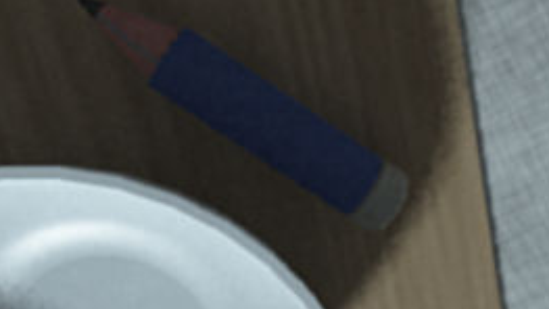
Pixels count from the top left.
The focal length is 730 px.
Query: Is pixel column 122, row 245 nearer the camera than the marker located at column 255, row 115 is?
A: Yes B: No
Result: B
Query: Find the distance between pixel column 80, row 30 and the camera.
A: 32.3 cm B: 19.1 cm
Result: B
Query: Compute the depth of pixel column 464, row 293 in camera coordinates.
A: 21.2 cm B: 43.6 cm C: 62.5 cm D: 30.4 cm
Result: A
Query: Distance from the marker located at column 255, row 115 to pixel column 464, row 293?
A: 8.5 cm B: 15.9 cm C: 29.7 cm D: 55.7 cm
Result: A
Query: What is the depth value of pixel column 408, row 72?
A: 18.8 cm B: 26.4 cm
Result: A
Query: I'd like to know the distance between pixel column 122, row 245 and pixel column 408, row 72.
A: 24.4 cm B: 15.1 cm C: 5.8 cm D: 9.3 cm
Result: D
